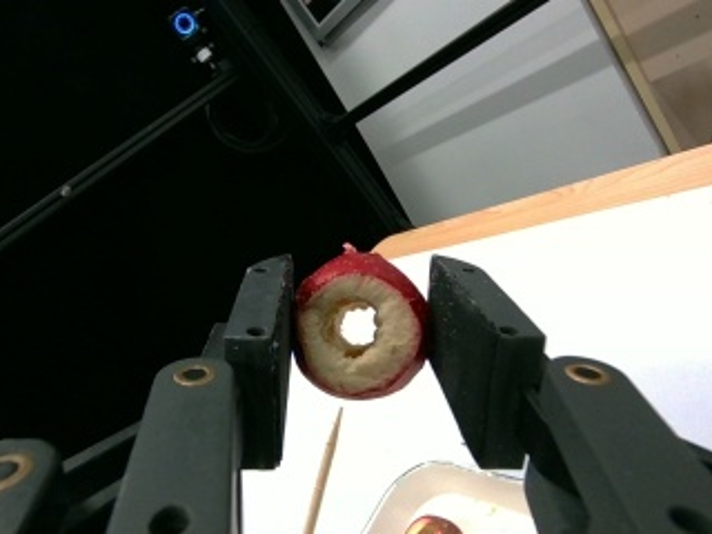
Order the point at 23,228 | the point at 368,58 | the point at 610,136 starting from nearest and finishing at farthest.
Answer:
the point at 23,228
the point at 610,136
the point at 368,58

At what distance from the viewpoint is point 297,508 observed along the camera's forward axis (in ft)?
1.075

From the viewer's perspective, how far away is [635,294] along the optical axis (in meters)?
0.295

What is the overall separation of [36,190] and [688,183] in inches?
51.31

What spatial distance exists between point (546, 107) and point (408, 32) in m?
0.493

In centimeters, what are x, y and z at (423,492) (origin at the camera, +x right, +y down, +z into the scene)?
(3.6, 12.1, 26.2)

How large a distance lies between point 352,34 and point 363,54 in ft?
0.248

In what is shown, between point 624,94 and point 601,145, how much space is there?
157 millimetres

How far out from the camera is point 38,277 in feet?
3.717

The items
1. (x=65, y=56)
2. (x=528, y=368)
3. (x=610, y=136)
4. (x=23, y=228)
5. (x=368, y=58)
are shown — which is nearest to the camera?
(x=528, y=368)

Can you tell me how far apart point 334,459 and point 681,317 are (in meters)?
0.230

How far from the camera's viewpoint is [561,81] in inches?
55.66

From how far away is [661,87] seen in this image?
1328 mm

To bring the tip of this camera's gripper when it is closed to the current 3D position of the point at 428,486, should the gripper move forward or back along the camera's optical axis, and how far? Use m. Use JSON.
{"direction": "forward", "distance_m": 0.148}

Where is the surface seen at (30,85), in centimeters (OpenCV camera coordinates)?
(-82.9, -46.2, 116.2)

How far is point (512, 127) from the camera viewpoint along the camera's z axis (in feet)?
5.171

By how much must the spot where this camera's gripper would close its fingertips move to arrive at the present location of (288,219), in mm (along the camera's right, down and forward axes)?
(-231, -167, 1508)

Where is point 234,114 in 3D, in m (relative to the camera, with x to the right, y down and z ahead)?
(-0.394, -0.493, 1.537)

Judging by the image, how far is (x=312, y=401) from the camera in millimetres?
434

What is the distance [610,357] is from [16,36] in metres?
1.477

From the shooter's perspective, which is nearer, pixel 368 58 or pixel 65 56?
pixel 65 56

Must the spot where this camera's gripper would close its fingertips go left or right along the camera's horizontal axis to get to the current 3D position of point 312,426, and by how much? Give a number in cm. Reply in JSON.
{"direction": "left", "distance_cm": 3.7}

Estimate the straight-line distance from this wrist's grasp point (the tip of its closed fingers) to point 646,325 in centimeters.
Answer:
22.3

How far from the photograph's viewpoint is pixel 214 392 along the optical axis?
6.2 centimetres

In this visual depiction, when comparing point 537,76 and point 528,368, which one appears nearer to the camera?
point 528,368

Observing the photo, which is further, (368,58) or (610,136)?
(368,58)

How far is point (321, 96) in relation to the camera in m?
1.557
